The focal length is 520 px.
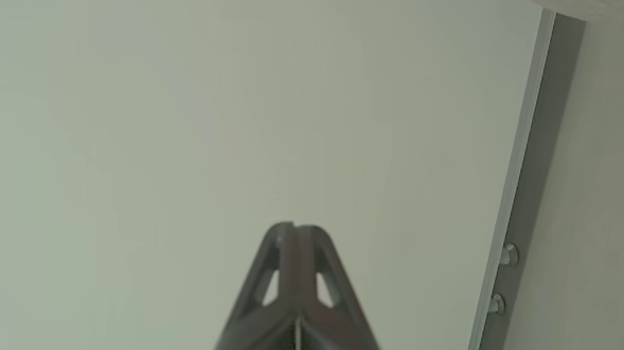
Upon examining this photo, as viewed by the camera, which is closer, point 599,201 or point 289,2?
point 289,2

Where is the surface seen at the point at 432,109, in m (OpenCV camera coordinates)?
(0.164, -0.088, 0.737)

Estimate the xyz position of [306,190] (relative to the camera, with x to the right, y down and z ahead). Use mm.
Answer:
(-8, 24, 756)

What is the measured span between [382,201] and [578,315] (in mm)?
341

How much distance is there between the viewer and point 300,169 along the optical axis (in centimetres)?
74.5

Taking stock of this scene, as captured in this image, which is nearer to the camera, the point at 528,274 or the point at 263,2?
the point at 263,2

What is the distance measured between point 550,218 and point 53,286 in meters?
0.790

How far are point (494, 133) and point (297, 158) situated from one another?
281 mm

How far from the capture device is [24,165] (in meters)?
0.683

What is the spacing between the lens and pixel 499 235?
82.2 cm

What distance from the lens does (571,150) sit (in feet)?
2.689

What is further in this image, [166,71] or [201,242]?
[201,242]

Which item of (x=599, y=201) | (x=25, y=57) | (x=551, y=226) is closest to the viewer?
(x=25, y=57)

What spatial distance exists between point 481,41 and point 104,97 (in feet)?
1.624

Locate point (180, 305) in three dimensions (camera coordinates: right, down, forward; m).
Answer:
(-0.207, 0.205, 0.792)

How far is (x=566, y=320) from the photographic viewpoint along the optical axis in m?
0.804

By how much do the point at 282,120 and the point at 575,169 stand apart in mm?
450

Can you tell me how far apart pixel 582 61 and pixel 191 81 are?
56.9cm

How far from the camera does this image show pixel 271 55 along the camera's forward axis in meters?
0.686

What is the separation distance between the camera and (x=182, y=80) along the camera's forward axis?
68.2 centimetres

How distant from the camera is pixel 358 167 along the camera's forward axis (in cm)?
75.5

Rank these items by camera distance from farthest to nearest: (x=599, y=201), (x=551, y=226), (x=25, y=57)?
1. (x=551, y=226)
2. (x=599, y=201)
3. (x=25, y=57)

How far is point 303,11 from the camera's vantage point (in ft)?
2.205
